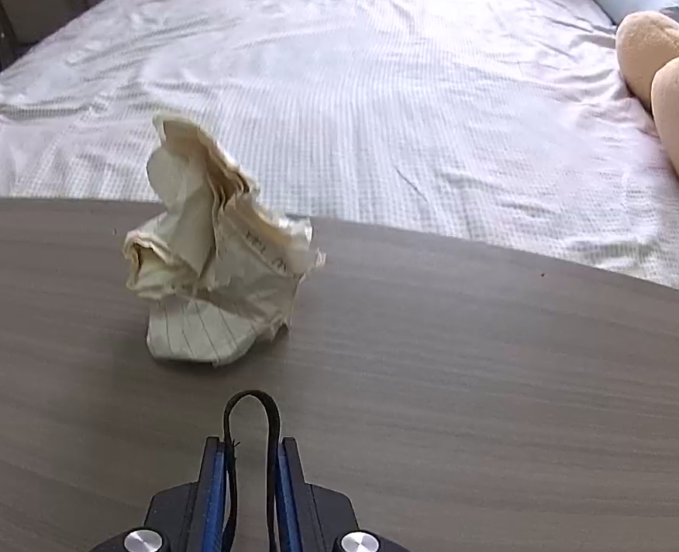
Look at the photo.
**I'd like the distance from the camera to pixel [594, 2]. (in mm) Number only.**
1105

**So how far away from us is pixel [28, 295] in this picture in mm? Number only.**
196

**Of pixel [387, 464] and pixel [398, 206], is the latter farther from the camera?**
yes

**Can you tell if pixel [513, 12] is more than 400 millimetres away from the camera?**
yes

**Any idea how far pixel [28, 295] is from pixel [398, 206] in mm? Number only.**
287

**pixel [299, 153] further from lens than pixel [642, 412]**
yes

**In the actual world, pixel [299, 153] is how far from pixel [594, 2] in mm? Number only.**
1289

